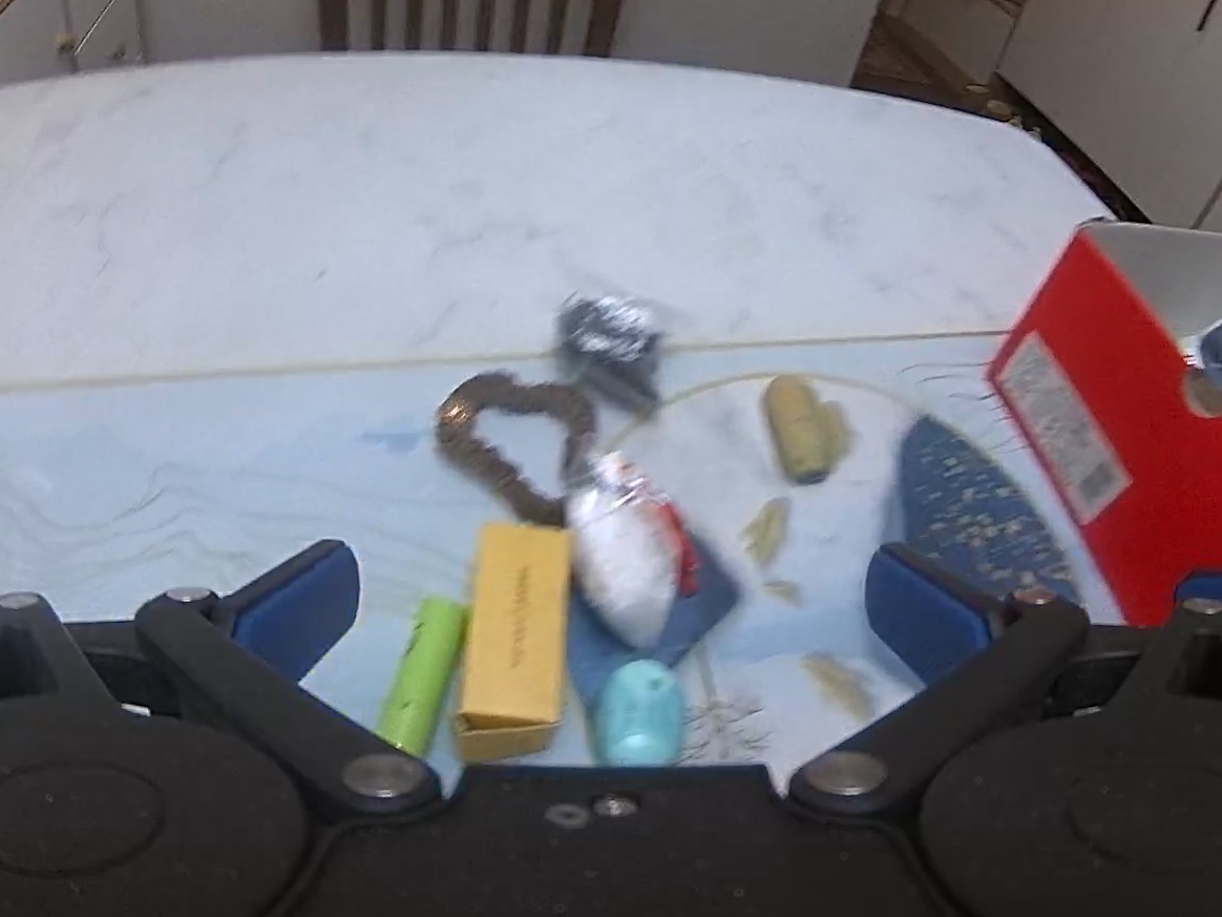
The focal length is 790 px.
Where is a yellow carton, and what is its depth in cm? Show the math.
Pixel: (520, 586)
Opposite edges: (466, 639), (564, 652)
Span in the image = sqrt((564 - 466)^2 + (652 - 639)^2) = 99 px
True span ≈ 3.1 cm
Depth = focal length * true span / span in the image = 790 * 3.1 / 99 = 24.7 cm
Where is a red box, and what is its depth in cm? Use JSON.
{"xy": [1161, 486], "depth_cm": 29.2}
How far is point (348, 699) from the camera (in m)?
0.237
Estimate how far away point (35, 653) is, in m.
0.072
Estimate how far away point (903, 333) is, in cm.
42.0
